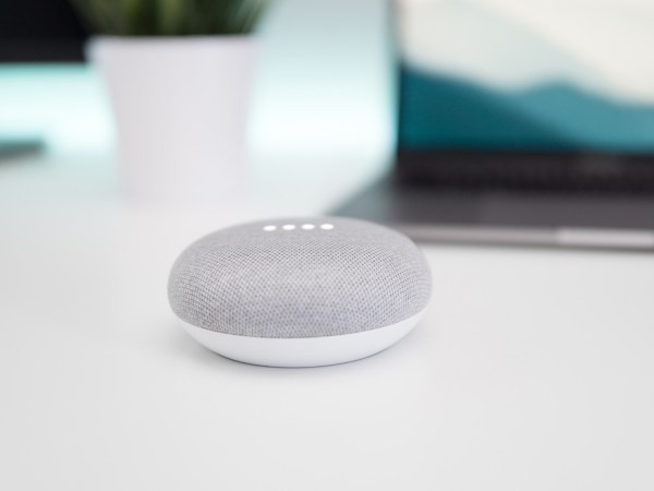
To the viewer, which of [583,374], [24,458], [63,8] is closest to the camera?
[24,458]

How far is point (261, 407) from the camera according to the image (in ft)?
1.05

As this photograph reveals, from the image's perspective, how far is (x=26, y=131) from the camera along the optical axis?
3.71 ft

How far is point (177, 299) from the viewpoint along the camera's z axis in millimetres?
364

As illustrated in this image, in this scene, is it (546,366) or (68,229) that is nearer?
(546,366)

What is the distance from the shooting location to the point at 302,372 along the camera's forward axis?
0.35m

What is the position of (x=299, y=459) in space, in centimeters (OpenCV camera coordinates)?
(-1, 7, 28)

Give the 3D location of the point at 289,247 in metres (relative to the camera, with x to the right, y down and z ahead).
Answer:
(-0.02, 0.00, 0.37)

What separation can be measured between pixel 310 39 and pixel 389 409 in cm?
76

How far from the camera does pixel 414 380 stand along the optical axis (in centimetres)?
34

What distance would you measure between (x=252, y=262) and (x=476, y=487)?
144 mm

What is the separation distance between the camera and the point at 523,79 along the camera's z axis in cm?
75

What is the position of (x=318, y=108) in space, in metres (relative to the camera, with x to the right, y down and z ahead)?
(-0.01, -0.17, 1.01)

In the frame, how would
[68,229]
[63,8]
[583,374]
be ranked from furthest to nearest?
[63,8]
[68,229]
[583,374]

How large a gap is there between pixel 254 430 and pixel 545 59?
55cm

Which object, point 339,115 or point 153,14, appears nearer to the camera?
point 153,14

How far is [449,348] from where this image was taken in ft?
1.24

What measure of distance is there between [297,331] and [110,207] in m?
0.43

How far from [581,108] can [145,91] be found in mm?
394

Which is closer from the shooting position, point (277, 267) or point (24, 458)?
point (24, 458)

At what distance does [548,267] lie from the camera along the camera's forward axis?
50 centimetres

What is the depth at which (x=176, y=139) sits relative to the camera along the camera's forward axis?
2.34ft

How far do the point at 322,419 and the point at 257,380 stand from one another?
0.05 meters
